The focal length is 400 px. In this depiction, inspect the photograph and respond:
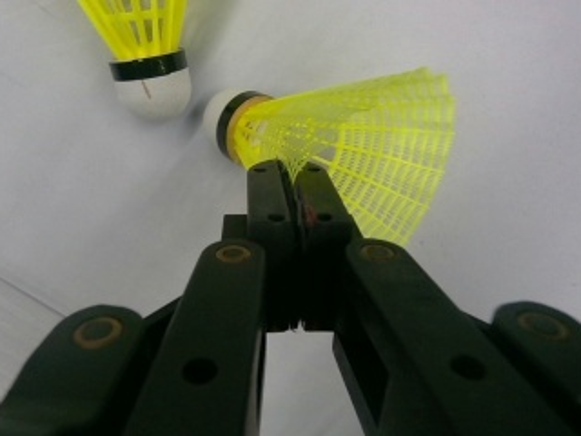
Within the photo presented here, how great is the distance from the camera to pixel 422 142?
6.48 inches

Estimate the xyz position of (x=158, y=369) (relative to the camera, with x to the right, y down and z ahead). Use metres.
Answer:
(-0.018, 0.020, 0.052)

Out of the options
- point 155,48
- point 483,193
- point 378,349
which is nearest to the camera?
point 378,349

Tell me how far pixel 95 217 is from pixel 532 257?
194 mm

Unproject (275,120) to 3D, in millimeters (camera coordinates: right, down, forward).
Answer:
(-6, -33, 135)

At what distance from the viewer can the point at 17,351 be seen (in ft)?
0.568

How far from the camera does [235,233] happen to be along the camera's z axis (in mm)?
95

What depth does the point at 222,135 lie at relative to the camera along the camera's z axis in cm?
14.2

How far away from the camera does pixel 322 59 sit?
155mm

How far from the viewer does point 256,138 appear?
0.138 metres

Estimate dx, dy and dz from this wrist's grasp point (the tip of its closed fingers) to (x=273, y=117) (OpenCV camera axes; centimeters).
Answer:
(-0.3, -3.0, 2.7)

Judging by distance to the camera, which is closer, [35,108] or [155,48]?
[155,48]

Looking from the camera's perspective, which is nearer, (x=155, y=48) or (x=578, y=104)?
(x=155, y=48)

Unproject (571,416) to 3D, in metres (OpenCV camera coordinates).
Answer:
(0.036, 0.025, 0.052)

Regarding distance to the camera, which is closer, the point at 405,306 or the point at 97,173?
the point at 405,306

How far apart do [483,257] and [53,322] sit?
196mm

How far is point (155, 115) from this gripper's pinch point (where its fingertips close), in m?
0.062

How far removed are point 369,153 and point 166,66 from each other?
0.085 meters

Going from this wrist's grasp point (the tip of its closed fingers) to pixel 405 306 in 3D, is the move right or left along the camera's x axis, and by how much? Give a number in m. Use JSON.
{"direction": "right", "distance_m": 0.022}

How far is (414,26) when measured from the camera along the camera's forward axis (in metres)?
0.156

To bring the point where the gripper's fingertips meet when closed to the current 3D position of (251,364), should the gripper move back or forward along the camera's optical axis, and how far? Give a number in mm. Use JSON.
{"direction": "back", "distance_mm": 54}

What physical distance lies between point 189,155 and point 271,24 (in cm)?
6.0

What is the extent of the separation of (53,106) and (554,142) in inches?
8.11

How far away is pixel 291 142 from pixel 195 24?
2.42 inches

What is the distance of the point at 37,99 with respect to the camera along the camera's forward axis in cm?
14.9

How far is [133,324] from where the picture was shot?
0.061 metres

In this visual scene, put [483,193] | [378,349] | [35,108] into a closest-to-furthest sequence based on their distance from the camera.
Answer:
[378,349] < [35,108] < [483,193]
